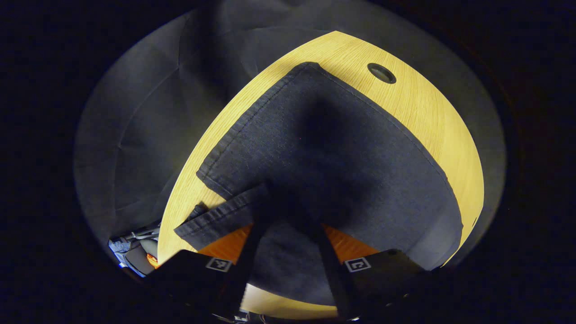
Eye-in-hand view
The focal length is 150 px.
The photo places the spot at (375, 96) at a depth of 15.3cm.
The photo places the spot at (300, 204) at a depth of 14.7cm.
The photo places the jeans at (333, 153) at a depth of 14.9cm.
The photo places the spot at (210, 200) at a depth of 15.1cm.
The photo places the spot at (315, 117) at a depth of 15.0cm.
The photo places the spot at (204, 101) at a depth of 47.0cm.
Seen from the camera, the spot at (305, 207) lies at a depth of 14.6cm.
